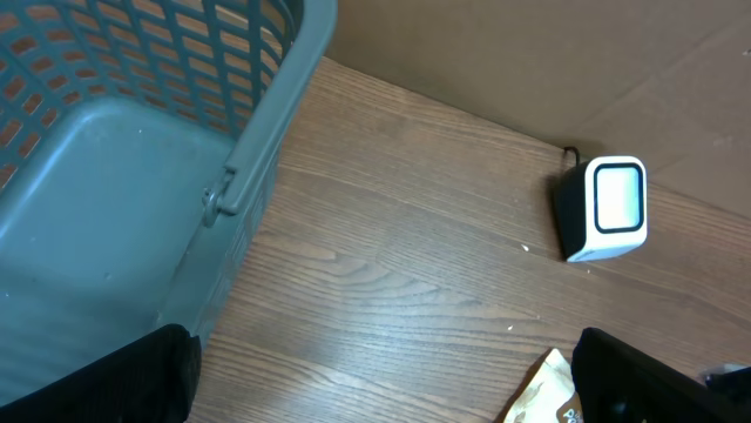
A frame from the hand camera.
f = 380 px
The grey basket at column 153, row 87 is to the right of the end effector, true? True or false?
false
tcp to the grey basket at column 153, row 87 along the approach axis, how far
0.339 m
